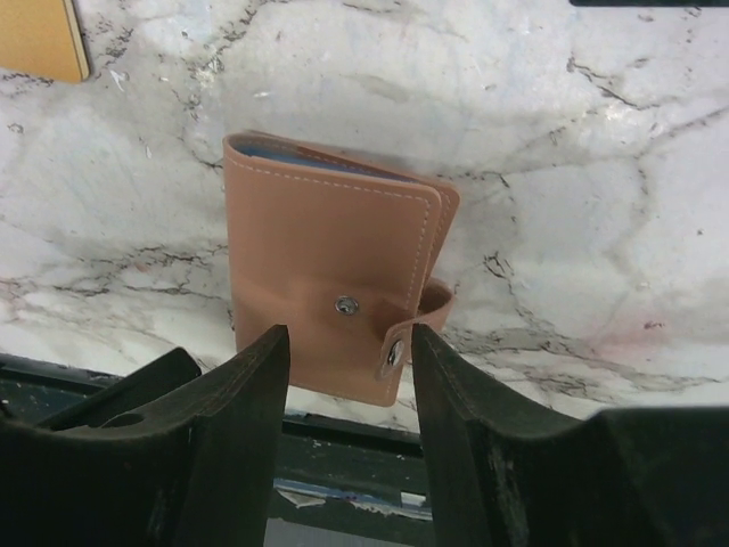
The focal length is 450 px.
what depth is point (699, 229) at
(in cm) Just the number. 14.9
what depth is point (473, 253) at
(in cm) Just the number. 16.9
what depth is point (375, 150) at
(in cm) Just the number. 14.9
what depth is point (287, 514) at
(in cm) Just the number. 34.1
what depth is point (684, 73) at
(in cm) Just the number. 12.1
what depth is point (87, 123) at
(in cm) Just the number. 15.9
